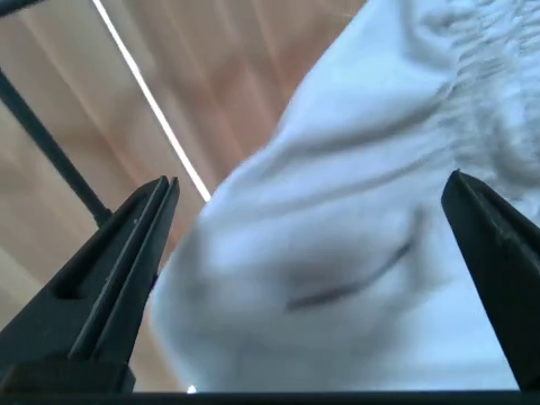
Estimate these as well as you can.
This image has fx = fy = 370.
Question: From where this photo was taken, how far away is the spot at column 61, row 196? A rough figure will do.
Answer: 699 millimeters

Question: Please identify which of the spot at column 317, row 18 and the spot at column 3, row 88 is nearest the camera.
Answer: The spot at column 3, row 88

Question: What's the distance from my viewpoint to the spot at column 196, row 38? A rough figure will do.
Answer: 632 millimeters

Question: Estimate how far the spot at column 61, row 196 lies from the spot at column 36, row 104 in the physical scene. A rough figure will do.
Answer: 172 millimeters

